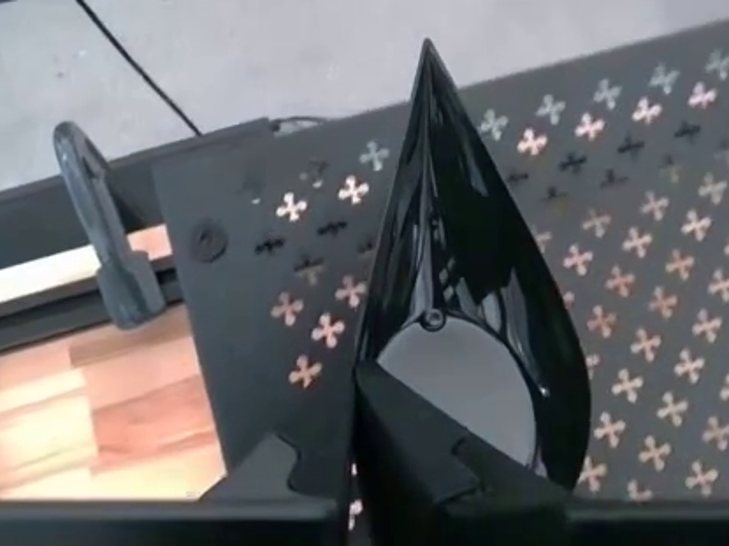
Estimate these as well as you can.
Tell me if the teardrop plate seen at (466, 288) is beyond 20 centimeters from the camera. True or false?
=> False
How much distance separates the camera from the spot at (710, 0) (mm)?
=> Relative to the camera, the spot at (710, 0) sits at a depth of 1405 millimeters.
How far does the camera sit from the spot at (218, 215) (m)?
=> Relative to the camera, the spot at (218, 215) sits at a depth of 0.139 meters.
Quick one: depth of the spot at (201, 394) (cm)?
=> The camera is separated from the spot at (201, 394) by 25.5 centimeters.
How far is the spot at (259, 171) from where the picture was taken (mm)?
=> The spot at (259, 171) appears at a camera distance of 142 millimeters.
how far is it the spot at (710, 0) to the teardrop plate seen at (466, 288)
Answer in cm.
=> In the real scene, the spot at (710, 0) and the teardrop plate seen at (466, 288) are separated by 162.7 centimeters, point to point.
